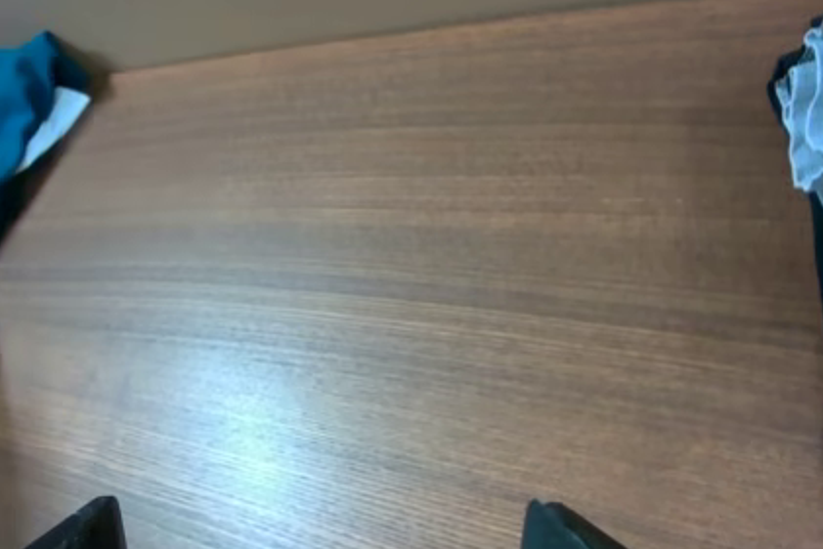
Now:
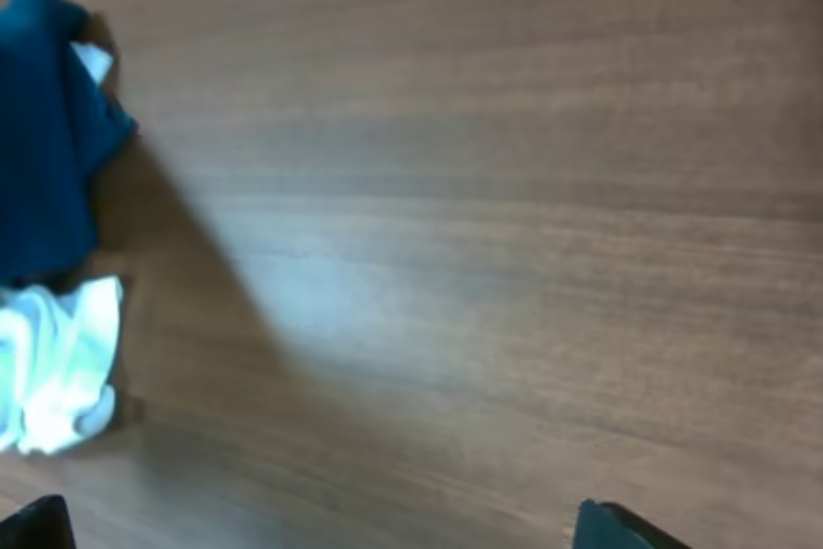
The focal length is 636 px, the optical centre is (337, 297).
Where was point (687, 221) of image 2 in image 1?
[598, 329]
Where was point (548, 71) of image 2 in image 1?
[488, 197]
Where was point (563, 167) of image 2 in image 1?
[499, 278]
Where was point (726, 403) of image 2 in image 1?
[629, 483]
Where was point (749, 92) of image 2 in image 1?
[646, 227]
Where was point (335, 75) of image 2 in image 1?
[306, 186]
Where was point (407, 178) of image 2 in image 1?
[367, 280]
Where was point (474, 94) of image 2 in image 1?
[426, 212]
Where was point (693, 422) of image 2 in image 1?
[602, 500]
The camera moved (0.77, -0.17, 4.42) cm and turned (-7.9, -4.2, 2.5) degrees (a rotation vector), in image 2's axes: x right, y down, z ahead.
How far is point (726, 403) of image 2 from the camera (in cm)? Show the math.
Same point in image 1: (629, 483)
Lens distortion: small
With the camera's turn undone = (629, 483) rotated by (7.9, 4.2, -2.5) degrees = (684, 382)
Parallax in x = 684 - 726 = -42 px
Pixels from centre = 684 - 337 = 347 px
Depth = (focal length * move right - pixels from centre * move ahead) / parallax = (636 * 0.77 - 347 * 4.42) / (-42) = (489.72 - 1533.74) / (-42) = -1044.02 / (-42) = 24.9 cm
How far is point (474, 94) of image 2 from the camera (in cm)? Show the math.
Same point in image 1: (426, 212)
Lens distortion: small
With the camera's turn undone = (426, 212) rotated by (7.9, 4.2, -2.5) degrees = (472, 114)
Parallax in y = 114 - 94 = 20 px
Pixels from centre = 114 - 297 = -183 px
Depth = (focal length * move down - pixels from centre * move ahead) / parallax = (636 * (-0.17) - (-183) * 4.42) / 20 = (-108.12 - (-808.86)) / 20 = 700.74 / 20 = 35.0 cm
